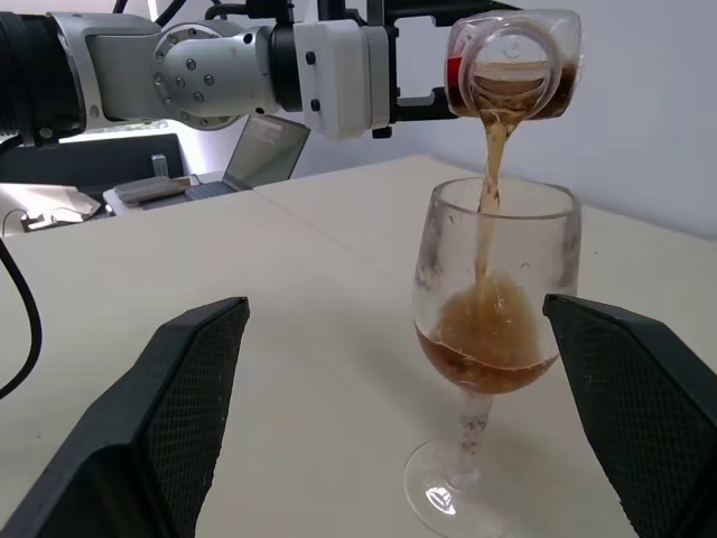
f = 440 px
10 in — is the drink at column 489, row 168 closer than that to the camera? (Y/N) Y.
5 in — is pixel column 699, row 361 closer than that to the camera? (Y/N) Y.
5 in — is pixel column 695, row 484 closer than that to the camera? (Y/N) Y.
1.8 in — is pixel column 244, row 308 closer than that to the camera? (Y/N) N.
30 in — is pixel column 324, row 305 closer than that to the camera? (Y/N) Y.
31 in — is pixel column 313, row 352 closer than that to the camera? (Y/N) Y.
